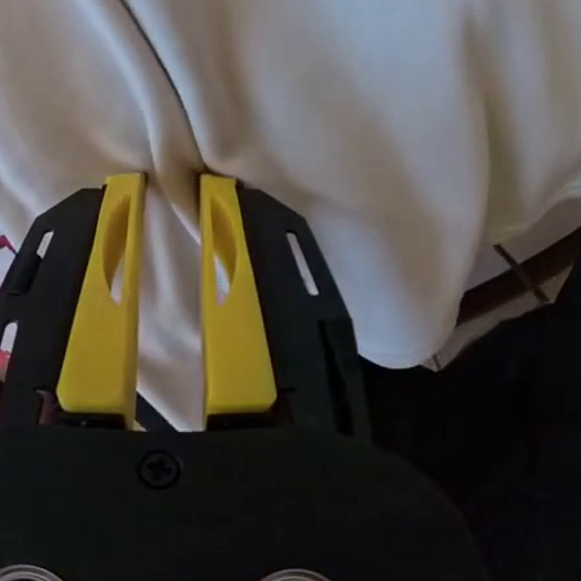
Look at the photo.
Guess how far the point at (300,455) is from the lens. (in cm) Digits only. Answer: 6.0
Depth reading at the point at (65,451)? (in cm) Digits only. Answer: 4.9
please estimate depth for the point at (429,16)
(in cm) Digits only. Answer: 10.2
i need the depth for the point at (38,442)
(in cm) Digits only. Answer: 4.8
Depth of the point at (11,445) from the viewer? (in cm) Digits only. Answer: 4.6
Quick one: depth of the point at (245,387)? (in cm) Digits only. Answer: 7.4
